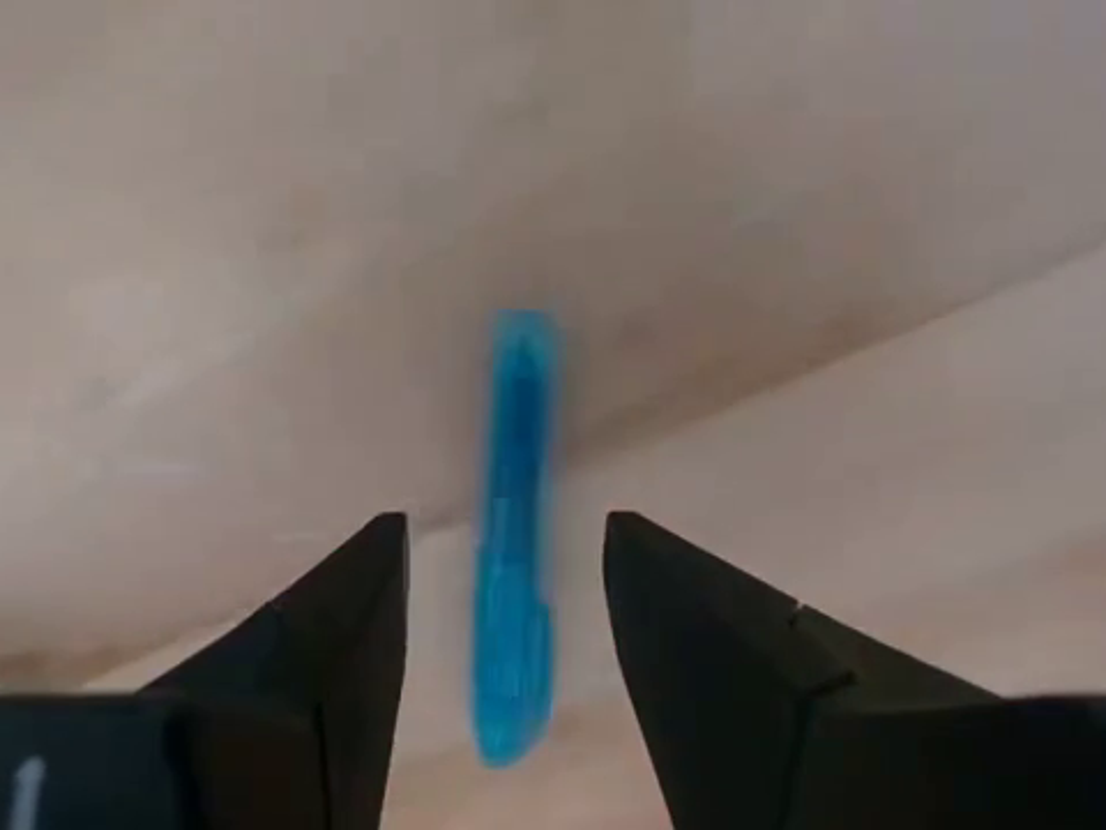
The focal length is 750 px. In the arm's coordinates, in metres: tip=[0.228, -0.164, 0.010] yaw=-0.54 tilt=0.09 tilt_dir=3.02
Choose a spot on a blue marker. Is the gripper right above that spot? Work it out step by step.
Blue marker: at (512, 607)
Where the gripper would land: (512, 482)
Error right in the image ≈ 0.002 m
Error up in the image ≈ -0.026 m
Image right, in the arm's axes = (cos(yaw), sin(yaw)) = (cos(-0.54), sin(-0.54)) = (0.858, -0.514)
Image up, in the arm's axes = (-sin(yaw), cos(yaw)) = (0.514, 0.858)
Move = error right × image right + error up × image up = 0.002 × (0.858, -0.514) + (-0.026) × (0.514, 0.858) = (-0.012, -0.023) m
Target = tip + move = (0.228, -0.164) + (-0.012, -0.023) = (0.216, -0.187) m
Length of the move = √((-0.012)² + (-0.023)²) = 0.026 m
Lined up (within 0.02 m)? 0.026 ≥ 0.02, so no
